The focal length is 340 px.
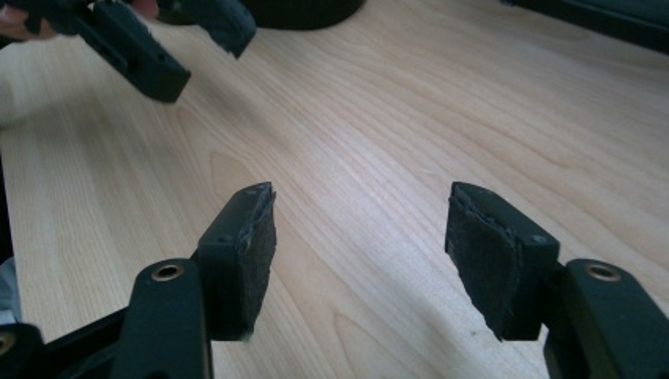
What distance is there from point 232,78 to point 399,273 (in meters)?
0.190

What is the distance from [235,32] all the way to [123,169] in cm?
11.7

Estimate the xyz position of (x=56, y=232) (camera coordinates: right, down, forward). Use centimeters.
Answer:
(-16.5, 2.6, 20.3)

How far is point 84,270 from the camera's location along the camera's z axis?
0.183 m

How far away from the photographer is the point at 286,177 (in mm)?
193

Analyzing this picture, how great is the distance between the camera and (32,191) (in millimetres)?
227

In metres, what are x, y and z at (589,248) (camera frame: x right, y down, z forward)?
(0.106, 0.025, 0.141)

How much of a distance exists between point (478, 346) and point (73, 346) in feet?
0.416

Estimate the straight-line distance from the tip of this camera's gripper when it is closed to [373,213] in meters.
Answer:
0.059

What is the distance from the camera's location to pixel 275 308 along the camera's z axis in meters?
0.152

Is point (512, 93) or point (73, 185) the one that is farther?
point (73, 185)

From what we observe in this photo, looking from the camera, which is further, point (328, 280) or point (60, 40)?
point (60, 40)

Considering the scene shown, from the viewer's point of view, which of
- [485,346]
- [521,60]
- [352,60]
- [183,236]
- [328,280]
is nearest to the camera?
[485,346]

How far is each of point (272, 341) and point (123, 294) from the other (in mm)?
84

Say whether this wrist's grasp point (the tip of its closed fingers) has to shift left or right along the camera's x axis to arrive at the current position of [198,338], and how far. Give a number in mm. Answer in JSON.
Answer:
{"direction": "left", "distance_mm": 30}

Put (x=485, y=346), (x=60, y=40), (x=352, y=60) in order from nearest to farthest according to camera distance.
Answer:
1. (x=485, y=346)
2. (x=352, y=60)
3. (x=60, y=40)

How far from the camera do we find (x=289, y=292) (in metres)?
0.155

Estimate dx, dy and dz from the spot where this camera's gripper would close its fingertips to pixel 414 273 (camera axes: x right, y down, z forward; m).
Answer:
(0.026, 0.030, 0.037)

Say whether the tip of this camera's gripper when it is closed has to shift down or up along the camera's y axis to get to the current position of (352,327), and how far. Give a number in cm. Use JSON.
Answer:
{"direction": "down", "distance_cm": 5.1}

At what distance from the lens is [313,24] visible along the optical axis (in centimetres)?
26.6

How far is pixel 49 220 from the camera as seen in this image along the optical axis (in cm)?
20.9

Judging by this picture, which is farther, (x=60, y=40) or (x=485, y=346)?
(x=60, y=40)

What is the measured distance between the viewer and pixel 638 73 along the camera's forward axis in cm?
18.7

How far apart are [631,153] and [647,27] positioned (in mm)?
87

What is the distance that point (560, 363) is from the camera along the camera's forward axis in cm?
6.4

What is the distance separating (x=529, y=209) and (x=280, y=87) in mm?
171

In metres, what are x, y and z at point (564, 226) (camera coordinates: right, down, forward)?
(0.100, 0.016, 0.149)
